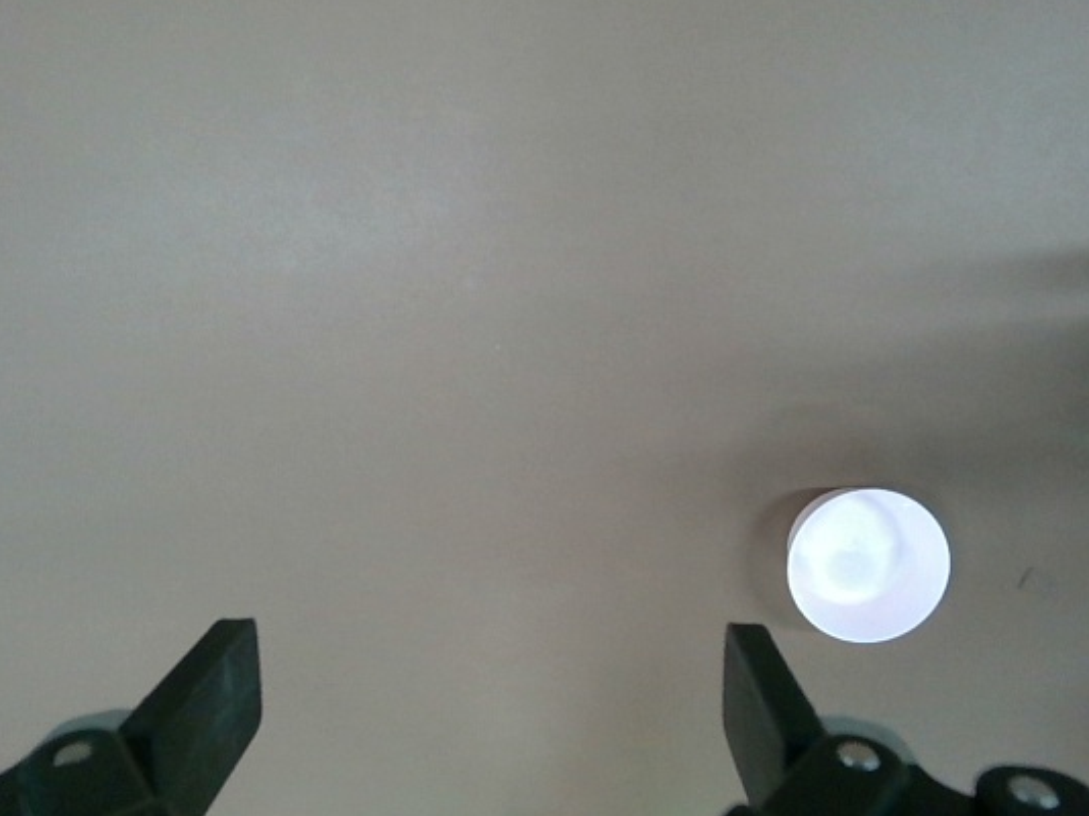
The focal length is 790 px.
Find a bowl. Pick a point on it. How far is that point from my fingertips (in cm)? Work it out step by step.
Where the fingertips would meet: at (491, 670), depth ≈ 16.4 cm
Bowl: at (869, 566), depth ≈ 61.8 cm
Ahead = object depth - fingertip depth = 61.8 - 16.4 = 45.4 cm
Right of the fingertips ≈ 26.9 cm
Down from the fingertips ≈ 9.0 cm
Straight-line distance = √(ahead² + right² + down²) = √(45.4² + 26.9² + 9.0²) = 53.5 cm
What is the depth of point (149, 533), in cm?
64.8
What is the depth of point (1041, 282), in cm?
59.0
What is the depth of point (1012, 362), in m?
0.60
